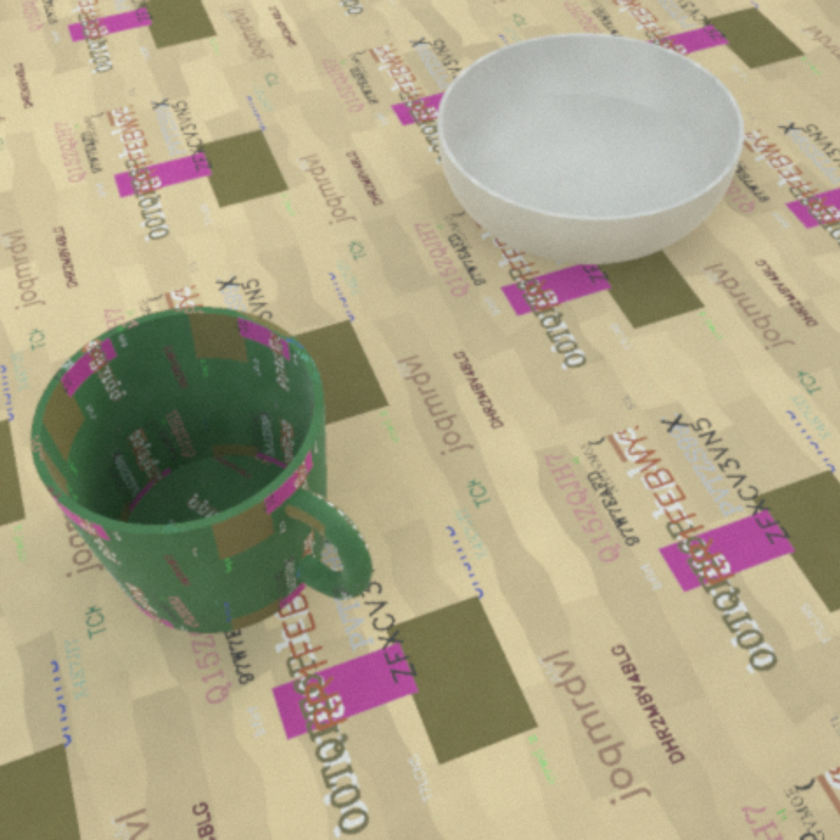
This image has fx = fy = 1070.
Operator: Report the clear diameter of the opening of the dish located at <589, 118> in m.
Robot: approx. 0.142 m
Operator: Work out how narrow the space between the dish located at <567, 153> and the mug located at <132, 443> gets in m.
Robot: approx. 0.146 m
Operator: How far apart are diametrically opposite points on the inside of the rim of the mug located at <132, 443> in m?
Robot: approx. 0.089 m
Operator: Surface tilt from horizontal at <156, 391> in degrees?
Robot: approx. 85°
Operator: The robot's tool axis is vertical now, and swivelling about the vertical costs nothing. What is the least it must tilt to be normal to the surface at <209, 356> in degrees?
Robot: approx. 85°
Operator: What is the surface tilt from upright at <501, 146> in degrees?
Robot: approx. 90°
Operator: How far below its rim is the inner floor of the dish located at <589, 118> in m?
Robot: approx. 0.031 m
